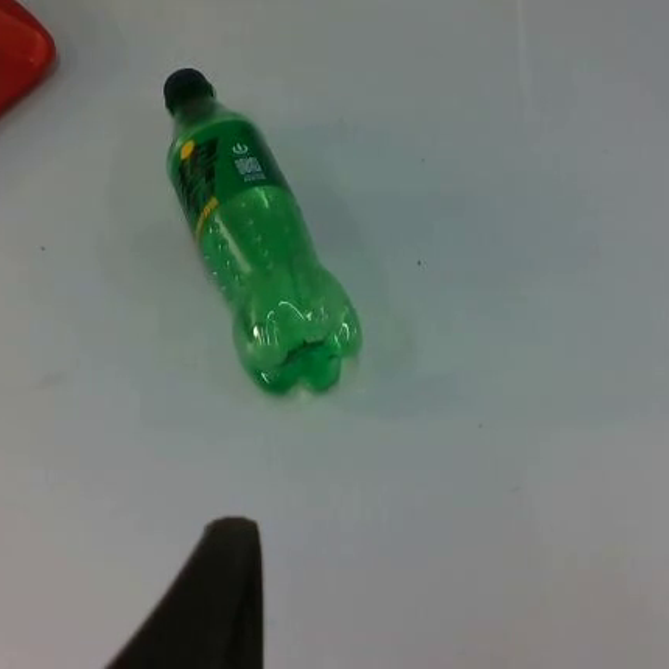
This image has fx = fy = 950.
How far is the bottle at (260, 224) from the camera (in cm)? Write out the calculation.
Real size ≈ 5.6 cm
Edges: (202, 256), (297, 205)
Size in the image = sqrt((297 - 202)^2 + (256 - 205)^2) = 108 px
Distance from the camera = focal length * real size / size in the image = 950 * 5.6 / 108 = 49.3 cm
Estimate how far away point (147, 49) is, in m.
0.67
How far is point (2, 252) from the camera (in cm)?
55.0
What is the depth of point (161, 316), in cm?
51.0
